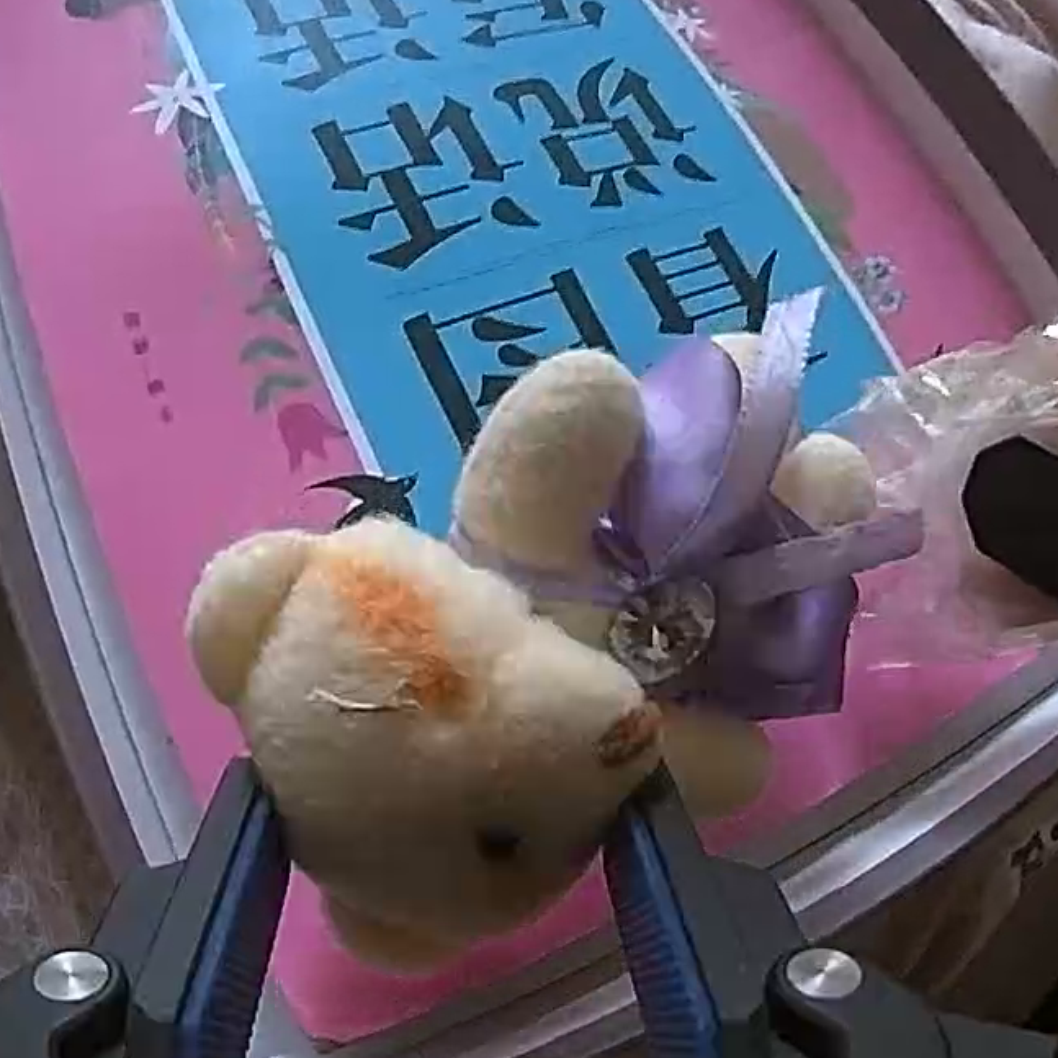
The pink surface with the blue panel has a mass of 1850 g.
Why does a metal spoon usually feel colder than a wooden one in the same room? Metal conducts heat away from your hand faster than wood does.
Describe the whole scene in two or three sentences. A plush cream bear with an orange patch on its head and a shiny purple bow lies with its head between two dark gripper jaws. Beneath it is a pink surface with a blue panel of large black Chinese characters, floral decorations and a pale border. Crinkled clear plastic and a black object are at the right edge.
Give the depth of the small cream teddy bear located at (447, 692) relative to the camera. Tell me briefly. Approximately 0.105 m.
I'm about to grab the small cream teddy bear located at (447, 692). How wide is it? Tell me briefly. Somewhere near 0.038 m.
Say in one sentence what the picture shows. A cream teddy bear with a purple ribbon bow is between the jaws of a gripper, above a pink and blue surface printed with Chinese characters.
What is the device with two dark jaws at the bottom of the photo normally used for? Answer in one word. Gripping
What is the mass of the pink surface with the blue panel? 1850 g
